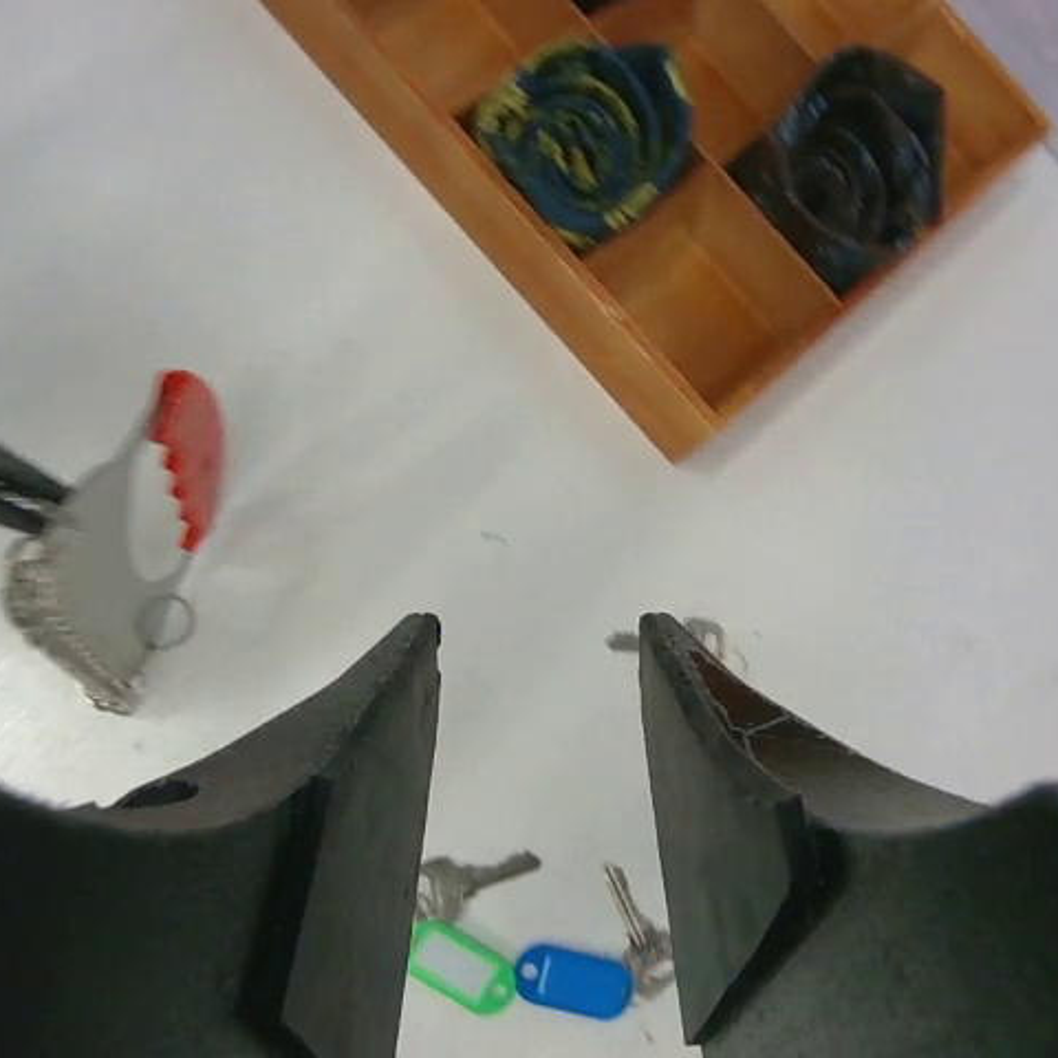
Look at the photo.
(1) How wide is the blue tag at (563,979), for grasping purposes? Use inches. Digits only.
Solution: 0.8
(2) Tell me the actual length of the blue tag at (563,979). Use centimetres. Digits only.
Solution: 4.6
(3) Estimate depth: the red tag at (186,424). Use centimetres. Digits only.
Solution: 25.4
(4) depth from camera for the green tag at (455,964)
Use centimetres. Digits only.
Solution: 32.3
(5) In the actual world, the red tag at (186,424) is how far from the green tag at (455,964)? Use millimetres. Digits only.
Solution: 219
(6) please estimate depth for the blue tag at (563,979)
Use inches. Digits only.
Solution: 13.0
